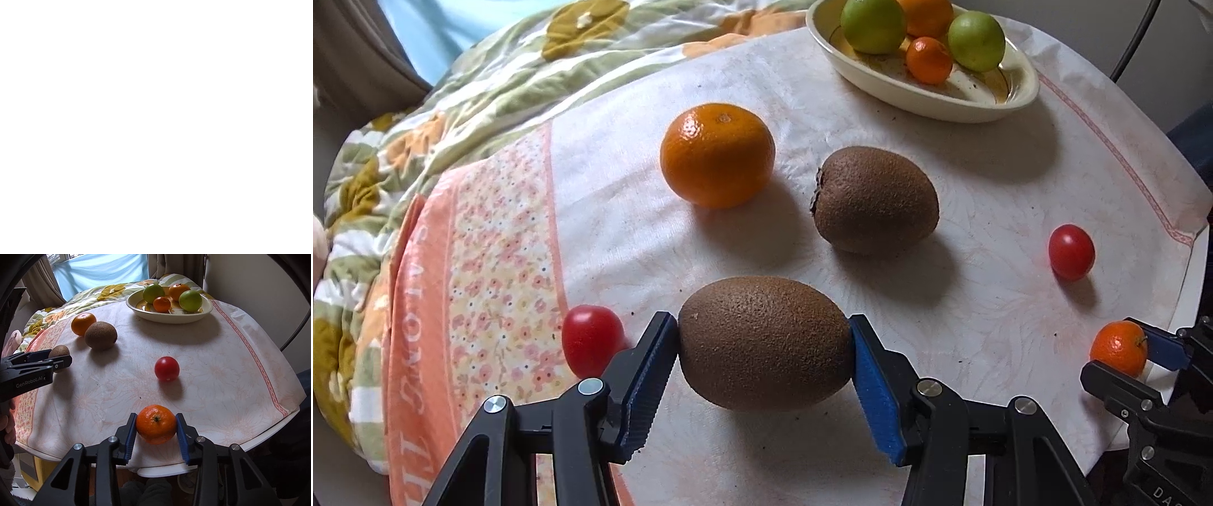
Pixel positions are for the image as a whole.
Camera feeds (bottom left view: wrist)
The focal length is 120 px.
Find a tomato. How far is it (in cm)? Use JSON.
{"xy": [167, 368], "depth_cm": 13.5}
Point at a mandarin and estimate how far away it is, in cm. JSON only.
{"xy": [155, 424], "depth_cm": 9.7}
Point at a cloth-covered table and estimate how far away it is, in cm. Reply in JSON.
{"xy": [223, 362], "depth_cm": 16.6}
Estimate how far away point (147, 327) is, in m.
0.205
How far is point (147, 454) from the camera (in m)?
0.111
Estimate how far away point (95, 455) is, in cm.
6.2
